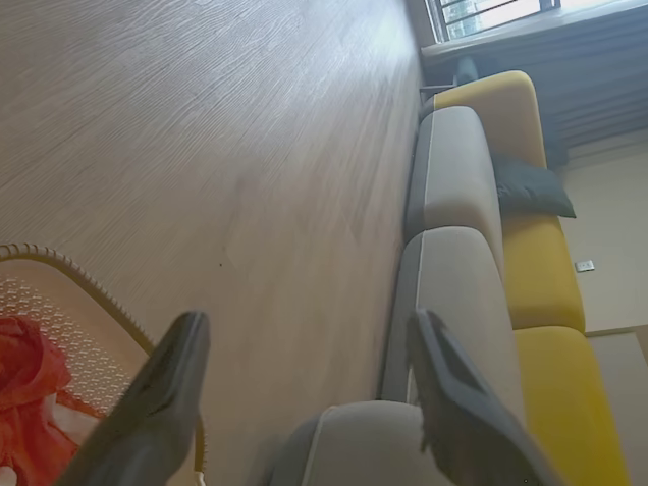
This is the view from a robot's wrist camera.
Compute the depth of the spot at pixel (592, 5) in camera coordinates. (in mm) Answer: Roughly 3425 mm from the viewpoint.
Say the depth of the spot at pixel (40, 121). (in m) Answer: Close to 0.588 m.
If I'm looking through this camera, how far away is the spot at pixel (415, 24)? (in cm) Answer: Maybe 353.7 cm.
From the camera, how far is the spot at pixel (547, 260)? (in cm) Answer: The spot at pixel (547, 260) sits about 236.4 cm away.
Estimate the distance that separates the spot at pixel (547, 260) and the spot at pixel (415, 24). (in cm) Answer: roughly 204.2 cm
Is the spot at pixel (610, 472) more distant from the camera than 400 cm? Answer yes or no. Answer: no
